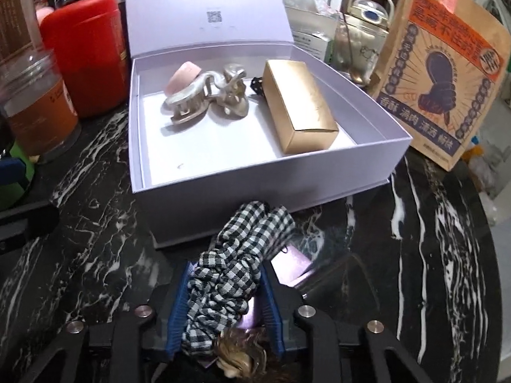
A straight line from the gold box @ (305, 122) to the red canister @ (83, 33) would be 24.5 cm long.
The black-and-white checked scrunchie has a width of 3.1 cm.
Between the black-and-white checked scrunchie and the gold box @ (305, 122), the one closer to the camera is the black-and-white checked scrunchie.
